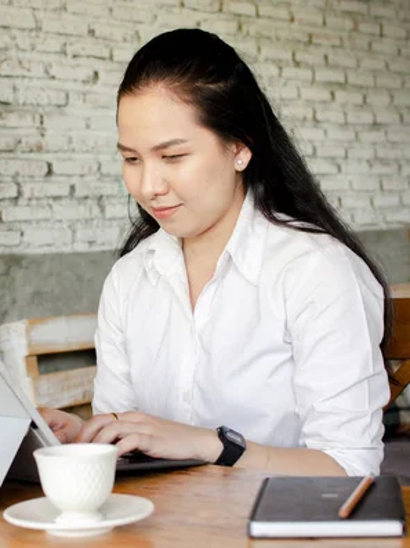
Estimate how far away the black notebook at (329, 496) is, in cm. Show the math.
Edges: (252, 507), (404, 506)
Physical span parallel to the image plane ≈ 15.7 cm
Span in pixels = √((404 - 252)² + (507 - 506)²) = 152 px
Focal length ≈ 1130 px
Distance from the camera = focal length · physical span / span in pixels = 1130 · 15.7 / 152 = 116.7 cm
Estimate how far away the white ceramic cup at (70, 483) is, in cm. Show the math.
Edges: (34, 456), (117, 456)
Physical span parallel to the image plane ≈ 8.8 cm
Span in pixels = 117 - 34 = 83 px
Distance from the camera = focal length · physical span / span in pixels = 1130 · 8.8 / 83 = 119.8 cm
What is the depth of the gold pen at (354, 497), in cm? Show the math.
Edges: (370, 476), (340, 518)
Physical span parallel to the image plane ≈ 5.4 cm
Span in pixels = √((370 - 340)² + (518 - 476)²) = 52 px
Distance from the camera = focal length · physical span / span in pixels = 1130 · 5.4 / 52 = 117.3 cm
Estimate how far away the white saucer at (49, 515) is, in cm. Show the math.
Edges: (3, 517), (154, 509)
Physical span parallel to the image plane ≈ 16.6 cm
Span in pixels = √((154 - 3)² + (517 - 509)²) = 151 px
Distance from the camera = focal length · physical span / span in pixels = 1130 · 16.6 / 151 = 124.2 cm
